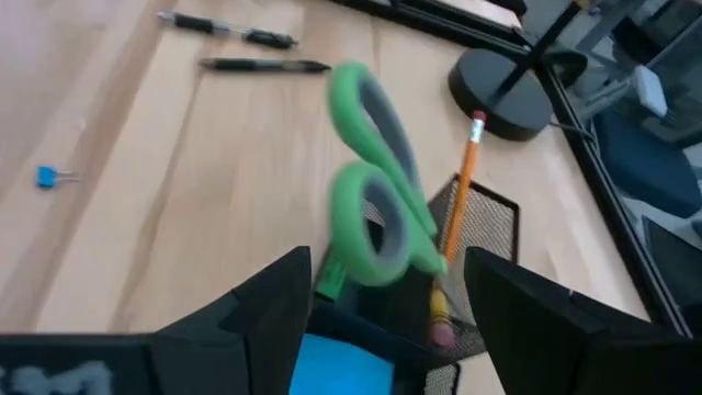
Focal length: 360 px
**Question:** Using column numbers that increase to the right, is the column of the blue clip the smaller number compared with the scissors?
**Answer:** yes

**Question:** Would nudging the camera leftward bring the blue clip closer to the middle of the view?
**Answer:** yes

